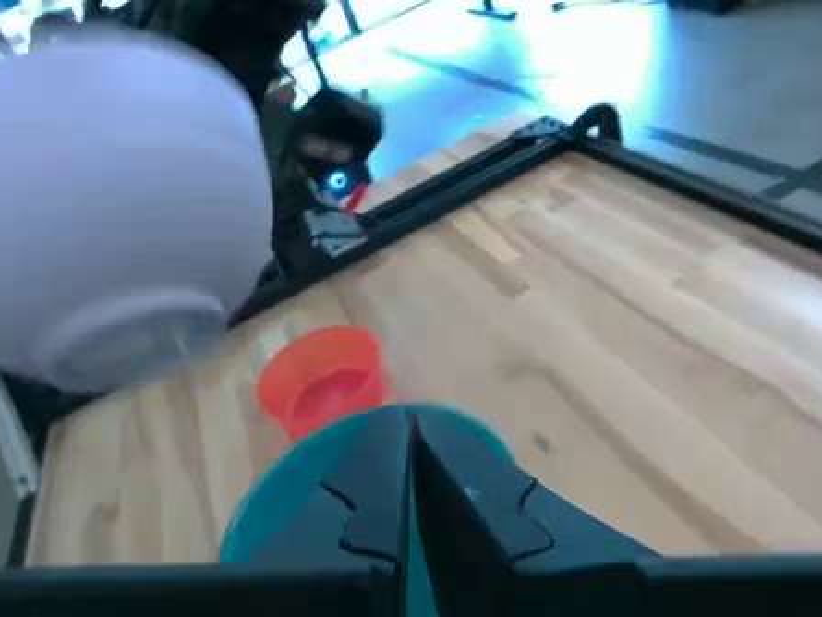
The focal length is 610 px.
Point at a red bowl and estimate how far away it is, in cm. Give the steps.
Pixel: (327, 375)
Endpoints: (259, 402), (381, 353)
Size in the image = sqrt((381 - 259)^2 + (402 - 353)^2) = 131 px
Physical size ≈ 11.7 cm
Distance = focal length * physical size / size in the image = 610 * 11.7 / 131 = 54.5 cm
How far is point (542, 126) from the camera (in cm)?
79.5
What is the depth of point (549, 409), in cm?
46.3
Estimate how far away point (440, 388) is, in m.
0.524
